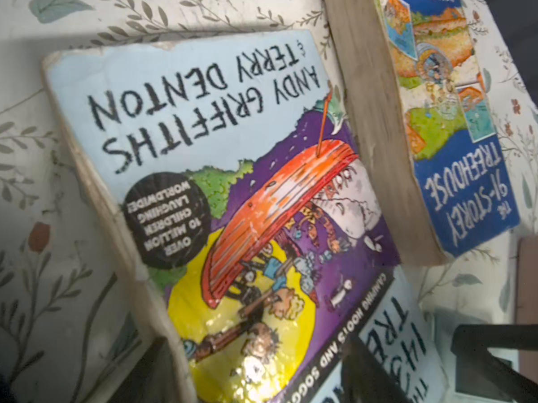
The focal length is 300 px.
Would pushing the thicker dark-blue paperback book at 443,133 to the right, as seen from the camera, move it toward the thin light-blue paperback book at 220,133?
no

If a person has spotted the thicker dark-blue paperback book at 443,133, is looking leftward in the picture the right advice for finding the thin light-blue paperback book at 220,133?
yes

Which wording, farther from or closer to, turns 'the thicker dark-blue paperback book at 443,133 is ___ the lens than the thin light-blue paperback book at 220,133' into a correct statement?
farther from

